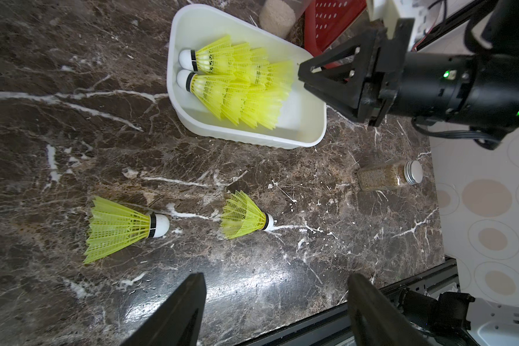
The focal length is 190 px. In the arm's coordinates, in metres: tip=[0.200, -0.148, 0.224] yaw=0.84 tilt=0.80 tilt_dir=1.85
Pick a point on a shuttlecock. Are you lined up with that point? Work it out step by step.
Shuttlecock: pixel (120, 225)
Going straight down, the gripper lands at: (203, 234)
Error right in the picture ~ -0.092 m
Error up in the picture ~ 0.018 m
Picture right, in the arm's axes = (cos(yaw), sin(yaw)) = (cos(0.84), sin(0.84)) = (0.667, 0.745)
Picture up, in the arm's axes = (-sin(yaw), cos(yaw)) = (-0.745, 0.667)
Move = error right * picture right + error up * picture up = -0.092 * (0.667, 0.745) + 0.018 * (-0.745, 0.667) = (-0.075, -0.057) m
Goal = tip + move = (0.200, -0.148) + (-0.075, -0.057) = (0.125, -0.205) m
Length of the move = sqrt((-0.075)**2 + (-0.057)**2) = 0.094 m
Lined up (within 0.02 m)? 0.094 >= 0.02, so no
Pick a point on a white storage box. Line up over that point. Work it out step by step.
White storage box: pixel (201, 24)
Going straight down, the gripper lands at: (203, 234)
Error right in the picture ~ -0.028 m
Error up in the picture ~ 0.273 m
Picture right, in the arm's axes = (cos(yaw), sin(yaw)) = (cos(0.84), sin(0.84)) = (0.667, 0.745)
Picture up, in the arm's axes = (-sin(yaw), cos(yaw)) = (-0.745, 0.667)
Move = error right * picture right + error up * picture up = -0.028 * (0.667, 0.745) + 0.273 * (-0.745, 0.667) = (-0.222, 0.161) m
Goal = tip + move = (0.200, -0.148) + (-0.222, 0.161) = (-0.022, 0.013) m
Length of the move = sqrt((-0.222)**2 + 0.161**2) = 0.274 m
Already lined up (within 0.02 m)? 0.274 >= 0.02, so no
